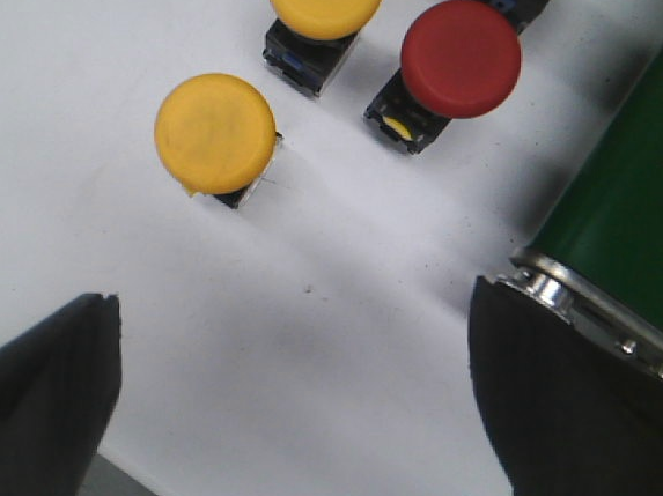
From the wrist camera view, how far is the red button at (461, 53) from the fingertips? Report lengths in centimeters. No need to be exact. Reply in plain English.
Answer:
Distance is 12 cm.
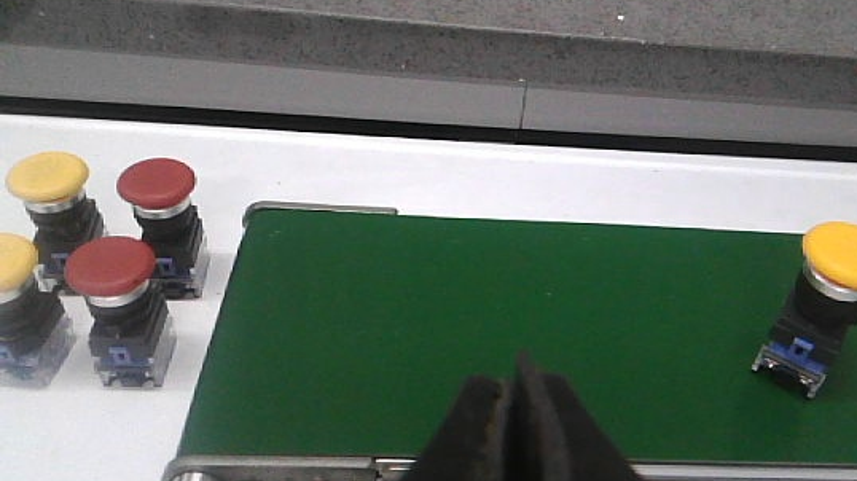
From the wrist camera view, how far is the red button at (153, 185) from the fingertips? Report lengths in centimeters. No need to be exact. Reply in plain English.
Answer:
Distance is 35 cm.
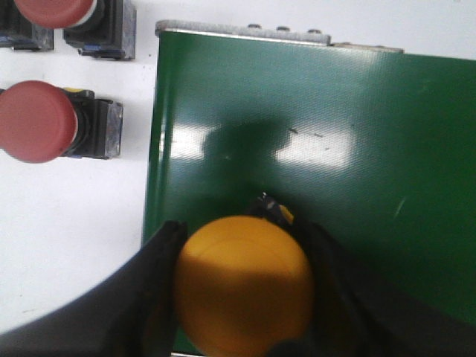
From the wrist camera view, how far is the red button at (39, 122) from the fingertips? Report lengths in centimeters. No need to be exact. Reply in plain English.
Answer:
Distance is 12 cm.
